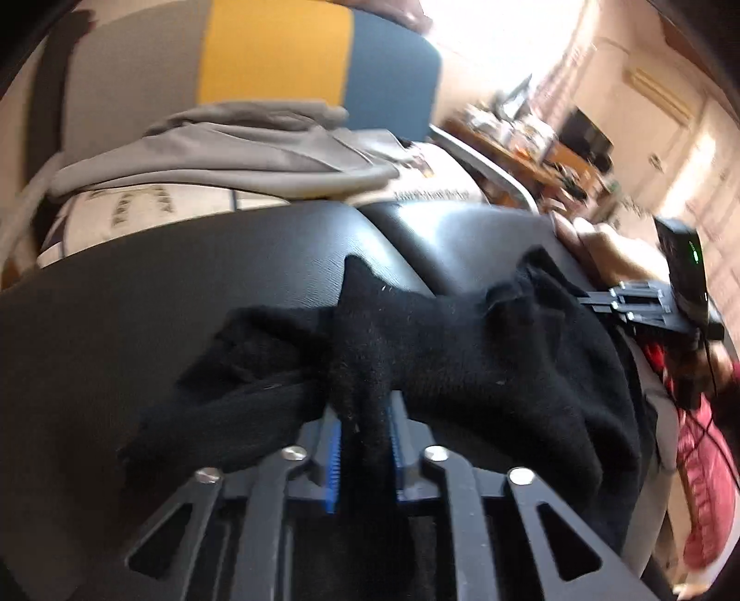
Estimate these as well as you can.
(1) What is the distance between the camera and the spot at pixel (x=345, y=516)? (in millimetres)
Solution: ~92 millimetres
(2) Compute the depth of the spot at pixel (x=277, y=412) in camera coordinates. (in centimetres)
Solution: ~11.6 centimetres
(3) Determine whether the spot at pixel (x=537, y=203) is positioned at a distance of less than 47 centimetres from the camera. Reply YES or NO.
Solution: NO
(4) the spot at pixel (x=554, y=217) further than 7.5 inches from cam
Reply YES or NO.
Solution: YES
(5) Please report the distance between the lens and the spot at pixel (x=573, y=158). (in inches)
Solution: ~57.8 inches
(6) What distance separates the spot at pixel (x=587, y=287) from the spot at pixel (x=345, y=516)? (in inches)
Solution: ~19.7 inches
